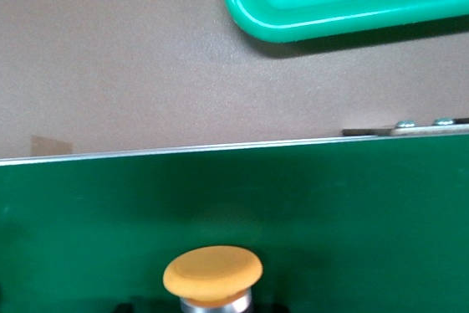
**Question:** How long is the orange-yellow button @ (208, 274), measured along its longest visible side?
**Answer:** Roughly 39 mm.

